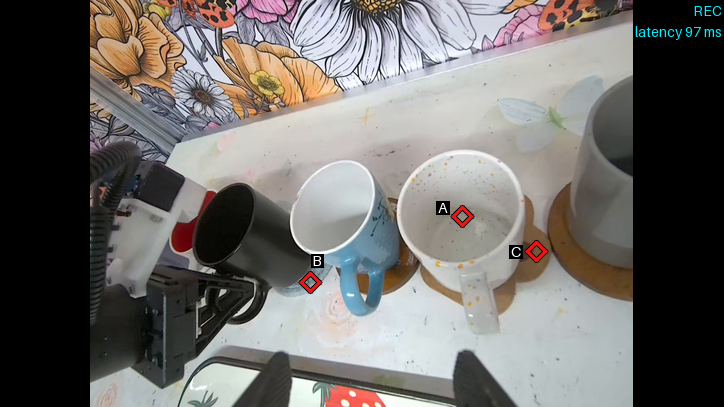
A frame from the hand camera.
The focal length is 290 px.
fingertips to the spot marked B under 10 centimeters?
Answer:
No
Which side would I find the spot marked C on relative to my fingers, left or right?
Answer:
Right
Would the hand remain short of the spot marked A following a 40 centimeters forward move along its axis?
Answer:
No
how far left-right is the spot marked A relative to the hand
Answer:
9.6 centimeters to the right
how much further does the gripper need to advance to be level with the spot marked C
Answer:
15.2 centimeters
